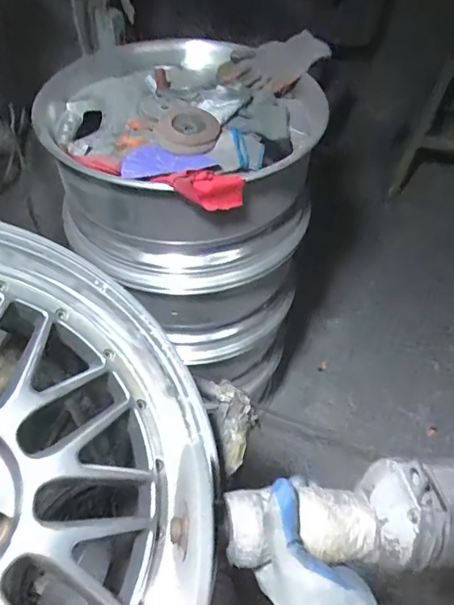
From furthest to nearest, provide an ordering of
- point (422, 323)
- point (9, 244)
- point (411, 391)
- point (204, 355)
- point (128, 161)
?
point (422, 323)
point (411, 391)
point (204, 355)
point (128, 161)
point (9, 244)

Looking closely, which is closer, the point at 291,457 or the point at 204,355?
the point at 204,355

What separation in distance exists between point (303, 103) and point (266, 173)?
0.252 m

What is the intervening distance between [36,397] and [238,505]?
211 mm

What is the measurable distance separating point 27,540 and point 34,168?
0.845 m

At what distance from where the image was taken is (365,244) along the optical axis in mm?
1628

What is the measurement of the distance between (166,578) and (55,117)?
0.723 meters

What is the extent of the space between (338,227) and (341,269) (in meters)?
0.143

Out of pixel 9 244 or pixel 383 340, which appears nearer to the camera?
pixel 9 244

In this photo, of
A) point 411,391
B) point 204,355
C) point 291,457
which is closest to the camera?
point 204,355

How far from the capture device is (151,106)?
2.719ft

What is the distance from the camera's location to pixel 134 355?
21.20 inches

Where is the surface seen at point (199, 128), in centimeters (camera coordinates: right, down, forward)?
(-4.4, -27.3, 75.7)

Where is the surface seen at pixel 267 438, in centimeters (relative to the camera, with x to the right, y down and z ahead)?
(10.8, 36.0, 127.6)

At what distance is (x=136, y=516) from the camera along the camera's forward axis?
0.476 m

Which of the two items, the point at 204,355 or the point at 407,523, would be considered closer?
the point at 407,523

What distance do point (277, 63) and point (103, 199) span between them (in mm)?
448

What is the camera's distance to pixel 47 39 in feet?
3.234

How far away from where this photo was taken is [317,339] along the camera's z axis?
4.791 ft

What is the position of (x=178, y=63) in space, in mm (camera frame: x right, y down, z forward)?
(-95, -474, 955)

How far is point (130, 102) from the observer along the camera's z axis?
86.1 cm

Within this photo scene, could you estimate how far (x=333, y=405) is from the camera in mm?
1360

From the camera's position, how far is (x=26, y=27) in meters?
0.957
